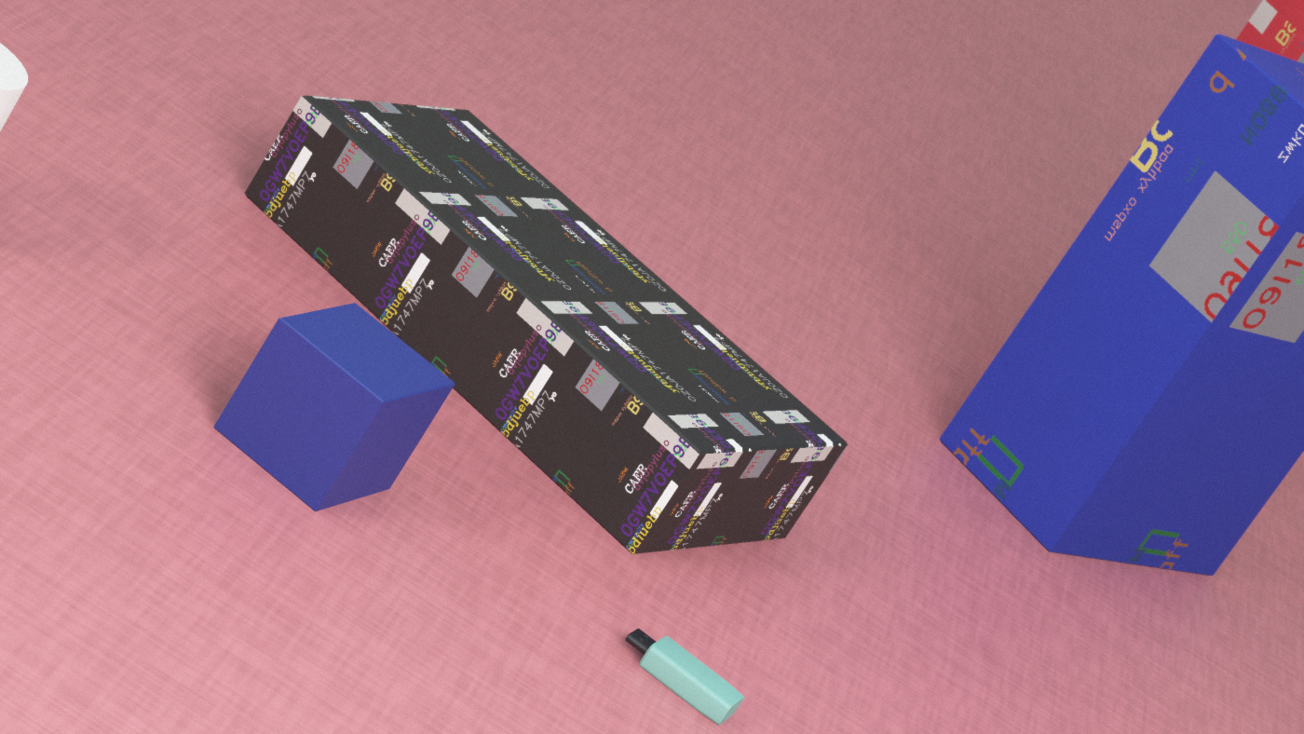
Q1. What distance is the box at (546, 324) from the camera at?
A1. About 1.015 meters

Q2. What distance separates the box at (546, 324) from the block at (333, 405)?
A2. About 0.121 meters

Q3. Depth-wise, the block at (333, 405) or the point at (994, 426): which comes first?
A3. The block at (333, 405)

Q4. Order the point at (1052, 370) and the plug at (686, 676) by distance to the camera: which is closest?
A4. The plug at (686, 676)

